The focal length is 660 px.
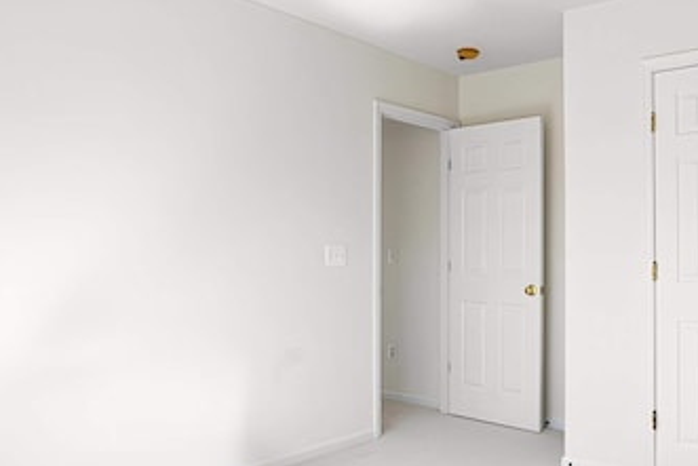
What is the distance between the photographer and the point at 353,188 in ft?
13.8

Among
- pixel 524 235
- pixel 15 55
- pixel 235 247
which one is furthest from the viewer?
pixel 524 235

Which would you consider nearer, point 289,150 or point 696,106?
point 696,106

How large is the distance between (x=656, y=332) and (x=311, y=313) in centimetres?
193

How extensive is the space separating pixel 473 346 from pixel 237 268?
6.38 feet

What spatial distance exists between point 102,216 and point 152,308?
487 millimetres

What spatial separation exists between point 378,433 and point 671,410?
73.8 inches

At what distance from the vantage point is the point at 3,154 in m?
2.87

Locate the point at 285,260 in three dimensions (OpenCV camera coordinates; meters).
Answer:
(-0.33, 0.15, 3.83)

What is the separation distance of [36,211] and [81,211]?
0.18 m

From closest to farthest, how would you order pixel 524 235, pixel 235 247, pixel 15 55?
pixel 15 55
pixel 235 247
pixel 524 235

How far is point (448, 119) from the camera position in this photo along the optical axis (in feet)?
16.0

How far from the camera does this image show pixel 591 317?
3.44 m

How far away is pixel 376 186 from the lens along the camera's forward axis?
14.1 ft

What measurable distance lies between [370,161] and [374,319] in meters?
1.02

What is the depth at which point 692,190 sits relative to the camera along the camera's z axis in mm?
3071

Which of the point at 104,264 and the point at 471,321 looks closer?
the point at 104,264

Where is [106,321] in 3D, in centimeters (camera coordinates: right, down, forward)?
(-104, 39, 313)

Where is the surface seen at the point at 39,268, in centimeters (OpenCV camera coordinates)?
(-123, 14, 294)

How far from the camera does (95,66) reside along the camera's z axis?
3.12 m

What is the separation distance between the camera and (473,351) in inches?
185

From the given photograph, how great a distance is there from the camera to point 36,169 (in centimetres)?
295

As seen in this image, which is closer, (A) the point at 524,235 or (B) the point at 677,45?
(B) the point at 677,45
